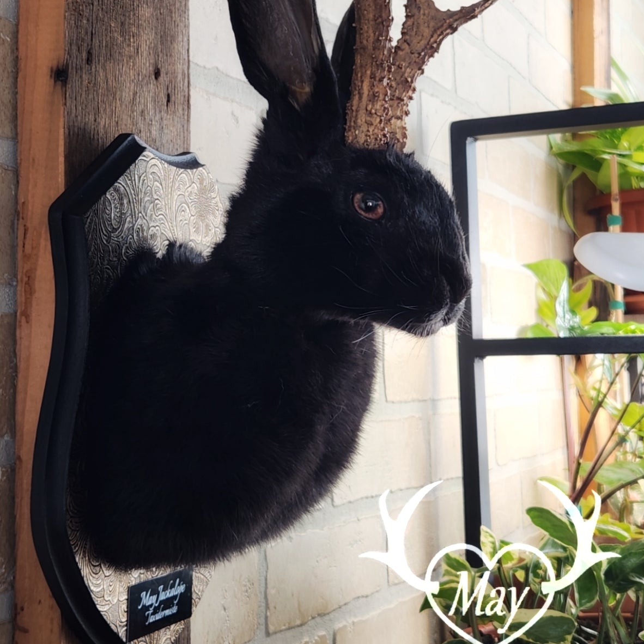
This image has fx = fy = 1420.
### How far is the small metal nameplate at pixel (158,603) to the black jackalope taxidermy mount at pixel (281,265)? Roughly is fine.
18 centimeters

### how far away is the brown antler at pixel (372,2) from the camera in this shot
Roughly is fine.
71 centimeters

